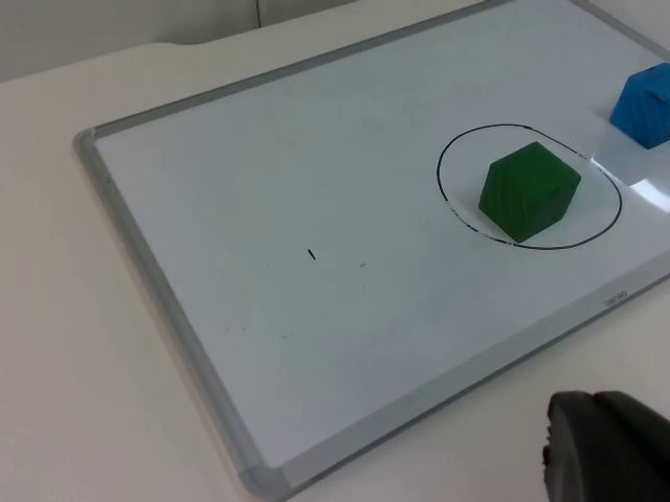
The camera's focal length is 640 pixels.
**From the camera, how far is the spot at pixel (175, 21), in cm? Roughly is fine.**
72

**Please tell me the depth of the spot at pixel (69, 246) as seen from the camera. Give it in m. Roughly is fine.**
0.51

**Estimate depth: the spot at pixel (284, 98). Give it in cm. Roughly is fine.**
64

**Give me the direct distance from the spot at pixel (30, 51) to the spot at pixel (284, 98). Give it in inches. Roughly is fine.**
10

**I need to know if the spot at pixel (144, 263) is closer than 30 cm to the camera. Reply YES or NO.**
NO

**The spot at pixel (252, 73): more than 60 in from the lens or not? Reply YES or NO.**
NO

